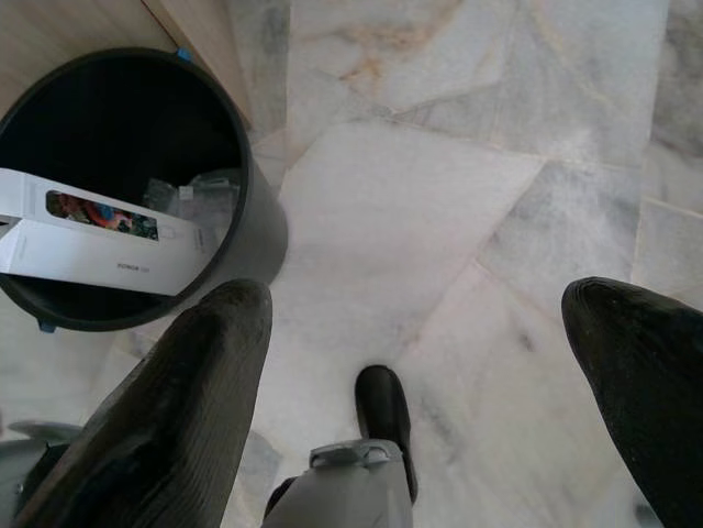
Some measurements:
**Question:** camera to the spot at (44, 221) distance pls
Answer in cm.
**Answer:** 43.1

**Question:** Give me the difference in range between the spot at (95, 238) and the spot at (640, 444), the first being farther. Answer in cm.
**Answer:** 39.7

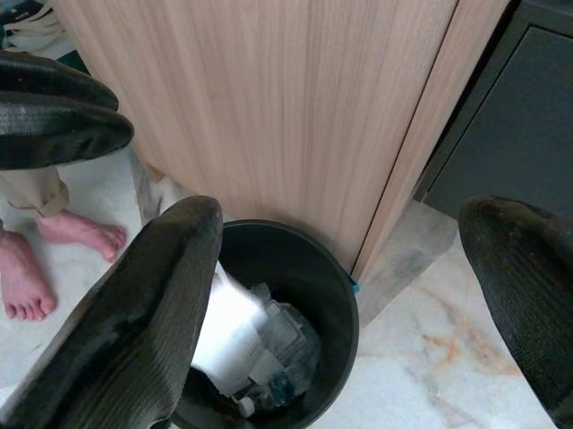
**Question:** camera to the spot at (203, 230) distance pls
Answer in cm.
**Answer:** 8.2

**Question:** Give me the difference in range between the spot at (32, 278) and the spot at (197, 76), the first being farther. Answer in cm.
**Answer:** 30.4

